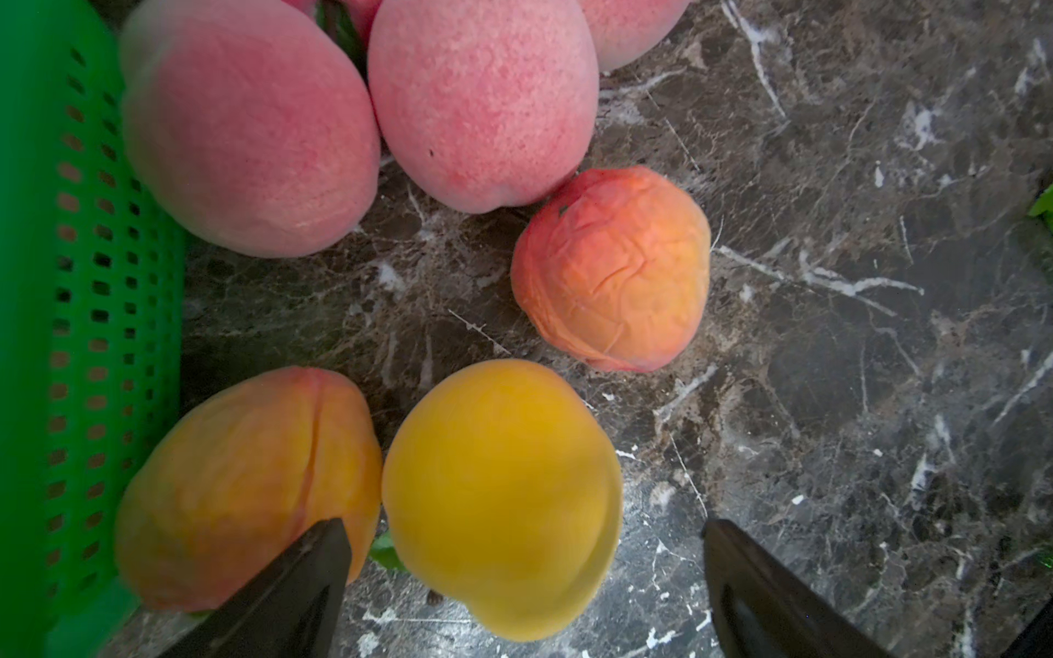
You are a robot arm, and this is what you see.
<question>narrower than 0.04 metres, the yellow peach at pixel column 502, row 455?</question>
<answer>no</answer>
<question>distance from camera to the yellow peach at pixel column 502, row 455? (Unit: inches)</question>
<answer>4.0 inches</answer>
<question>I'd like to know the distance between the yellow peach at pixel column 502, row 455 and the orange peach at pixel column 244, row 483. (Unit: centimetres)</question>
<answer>6.9 centimetres</answer>
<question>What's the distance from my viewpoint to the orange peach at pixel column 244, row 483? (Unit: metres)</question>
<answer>0.099 metres</answer>
